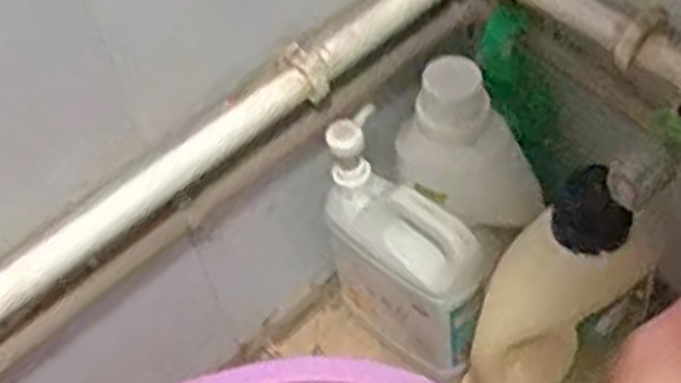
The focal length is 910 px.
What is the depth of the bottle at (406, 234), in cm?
74.2
